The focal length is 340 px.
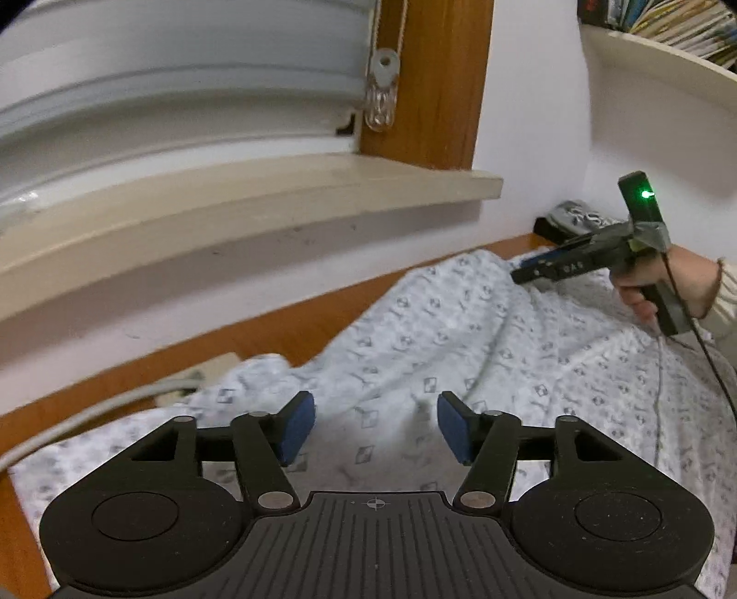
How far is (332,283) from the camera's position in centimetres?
31.5

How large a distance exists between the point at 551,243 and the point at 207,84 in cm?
57.5

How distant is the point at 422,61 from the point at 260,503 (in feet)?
1.192

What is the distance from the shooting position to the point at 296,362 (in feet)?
0.782

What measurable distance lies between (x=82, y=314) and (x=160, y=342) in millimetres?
66

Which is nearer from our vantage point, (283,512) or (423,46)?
(283,512)

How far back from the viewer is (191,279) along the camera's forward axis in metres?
0.217

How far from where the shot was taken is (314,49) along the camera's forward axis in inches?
9.81

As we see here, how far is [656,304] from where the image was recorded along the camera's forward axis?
0.857 feet

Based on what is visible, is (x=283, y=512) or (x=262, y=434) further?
(x=262, y=434)

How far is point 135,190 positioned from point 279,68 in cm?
16.1

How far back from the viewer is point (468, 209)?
1.363 ft

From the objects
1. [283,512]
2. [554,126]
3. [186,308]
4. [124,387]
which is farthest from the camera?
[554,126]

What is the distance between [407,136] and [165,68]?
244 mm

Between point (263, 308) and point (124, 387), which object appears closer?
point (124, 387)

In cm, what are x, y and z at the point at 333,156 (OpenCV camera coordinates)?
(-4.3, -15.9, 32.9)

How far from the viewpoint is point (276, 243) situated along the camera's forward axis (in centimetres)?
25.4

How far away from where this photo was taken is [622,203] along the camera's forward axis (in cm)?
67.0

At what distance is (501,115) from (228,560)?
48.3cm

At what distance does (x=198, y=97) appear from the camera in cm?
21.0

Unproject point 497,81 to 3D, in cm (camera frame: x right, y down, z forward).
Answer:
(15.2, -28.4, 33.6)

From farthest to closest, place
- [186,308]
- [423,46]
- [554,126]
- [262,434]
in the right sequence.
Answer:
[554,126]
[423,46]
[186,308]
[262,434]

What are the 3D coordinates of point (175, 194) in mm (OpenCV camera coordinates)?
(-130, -76, 186)
